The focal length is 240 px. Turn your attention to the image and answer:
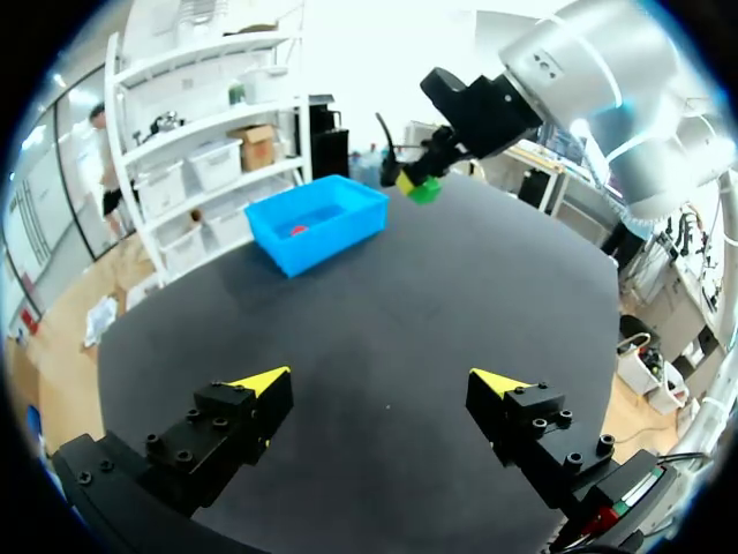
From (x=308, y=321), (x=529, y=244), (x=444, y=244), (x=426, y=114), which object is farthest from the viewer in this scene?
(x=426, y=114)

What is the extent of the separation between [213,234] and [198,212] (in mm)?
215

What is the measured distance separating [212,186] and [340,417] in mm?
1333

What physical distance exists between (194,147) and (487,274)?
1.827m

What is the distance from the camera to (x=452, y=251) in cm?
45.1

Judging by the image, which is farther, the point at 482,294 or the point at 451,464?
the point at 482,294

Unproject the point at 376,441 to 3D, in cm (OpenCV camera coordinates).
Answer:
(-0.3, 16.2, 21.1)

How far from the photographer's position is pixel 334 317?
1.056ft

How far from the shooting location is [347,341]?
0.974 ft

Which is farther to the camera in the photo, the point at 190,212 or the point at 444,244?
the point at 190,212

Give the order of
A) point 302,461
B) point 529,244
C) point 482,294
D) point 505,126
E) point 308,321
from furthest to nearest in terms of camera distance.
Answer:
point 529,244 → point 482,294 → point 308,321 → point 302,461 → point 505,126

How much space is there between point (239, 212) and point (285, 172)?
567 mm

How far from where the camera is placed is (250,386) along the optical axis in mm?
83

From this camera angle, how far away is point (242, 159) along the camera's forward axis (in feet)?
3.828

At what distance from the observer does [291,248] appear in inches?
13.36

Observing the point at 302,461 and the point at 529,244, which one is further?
the point at 529,244

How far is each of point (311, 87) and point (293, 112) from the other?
13.23 inches

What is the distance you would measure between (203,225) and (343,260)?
129.6 cm

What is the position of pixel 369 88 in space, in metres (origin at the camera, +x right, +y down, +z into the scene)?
(-0.098, -1.910, 1.833)

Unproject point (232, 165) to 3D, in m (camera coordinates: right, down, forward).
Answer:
(-0.794, -0.631, 1.029)

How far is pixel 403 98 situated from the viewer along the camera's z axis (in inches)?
84.28

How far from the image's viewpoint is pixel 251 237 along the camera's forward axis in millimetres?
1410

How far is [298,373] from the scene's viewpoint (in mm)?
259
